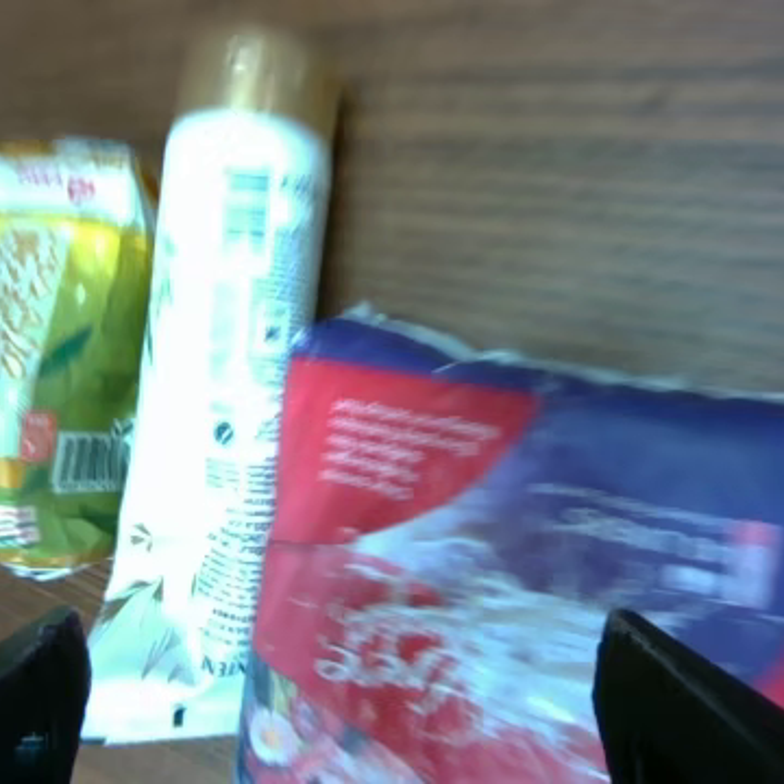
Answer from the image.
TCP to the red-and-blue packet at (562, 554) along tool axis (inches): 2
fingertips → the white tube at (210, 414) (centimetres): 11
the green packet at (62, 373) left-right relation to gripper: left
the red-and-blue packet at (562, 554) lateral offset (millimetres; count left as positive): -46
